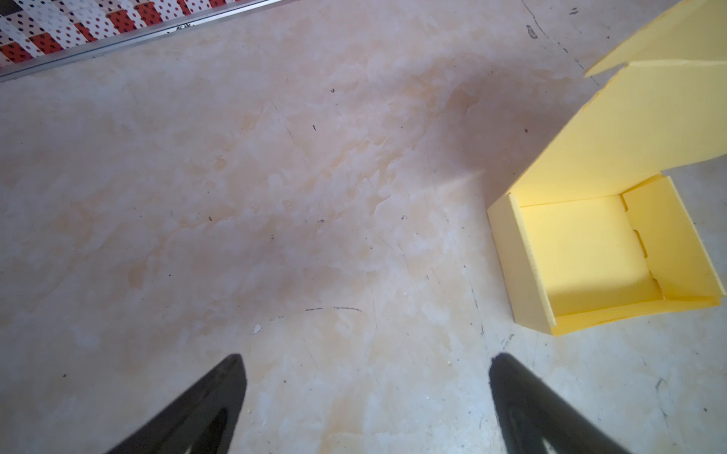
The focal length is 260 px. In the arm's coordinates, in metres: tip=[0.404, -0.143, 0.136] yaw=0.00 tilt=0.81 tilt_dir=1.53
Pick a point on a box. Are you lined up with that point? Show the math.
Box: pixel (590, 255)
Going straight down, the gripper lands at: (360, 343)
Offset right in the image ~ 0.221 m
Offset up in the image ~ 0.070 m
Image right, in the arm's axes = (cos(yaw), sin(yaw)) = (cos(0.00), sin(0.00)) = (1.000, 0.000)
Image up, in the arm's axes = (-sin(yaw), cos(yaw)) = (0.000, 1.000)
Move = offset right * image right + offset up * image up = 0.221 * (1.000, 0.000) + 0.070 * (0.000, 1.000) = (0.221, 0.070) m
New position = tip + move = (0.404, -0.143) + (0.221, 0.070) = (0.625, -0.073) m
Distance to move = sqrt(0.221**2 + 0.070**2) = 0.232 m
Lined up (within 0.02 m)? 0.232 >= 0.02, so no
